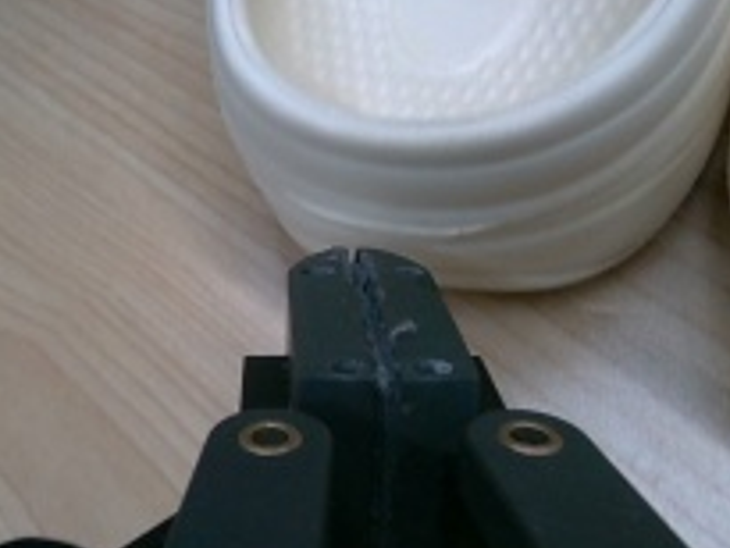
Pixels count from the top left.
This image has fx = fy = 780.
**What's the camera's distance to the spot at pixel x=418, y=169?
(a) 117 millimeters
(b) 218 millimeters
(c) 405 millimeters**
a

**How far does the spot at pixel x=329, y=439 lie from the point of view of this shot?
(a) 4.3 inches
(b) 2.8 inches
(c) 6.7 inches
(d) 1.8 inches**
b

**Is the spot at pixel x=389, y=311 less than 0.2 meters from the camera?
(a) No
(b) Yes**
b

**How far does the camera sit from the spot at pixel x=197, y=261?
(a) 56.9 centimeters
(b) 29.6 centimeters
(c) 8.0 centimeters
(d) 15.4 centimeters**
d

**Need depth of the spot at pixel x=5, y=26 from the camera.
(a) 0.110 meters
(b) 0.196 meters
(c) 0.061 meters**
b

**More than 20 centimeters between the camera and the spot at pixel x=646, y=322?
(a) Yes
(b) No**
b

